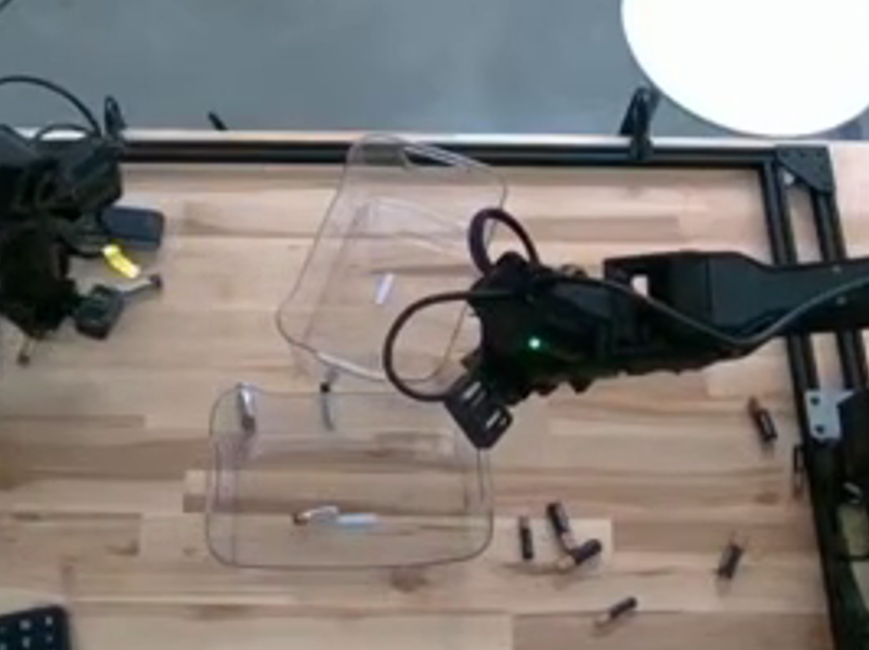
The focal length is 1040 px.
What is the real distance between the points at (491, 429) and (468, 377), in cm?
4.4
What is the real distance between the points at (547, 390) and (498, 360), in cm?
4.6
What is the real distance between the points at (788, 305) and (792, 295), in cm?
0.7
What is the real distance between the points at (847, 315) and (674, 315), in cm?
10.8
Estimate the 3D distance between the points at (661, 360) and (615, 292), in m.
0.058
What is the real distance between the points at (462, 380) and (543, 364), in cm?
6.4
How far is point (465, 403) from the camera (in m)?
0.792
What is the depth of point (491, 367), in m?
0.825
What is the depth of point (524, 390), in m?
0.840
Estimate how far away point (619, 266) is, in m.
0.734
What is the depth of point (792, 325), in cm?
68.9
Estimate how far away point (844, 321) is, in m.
0.680
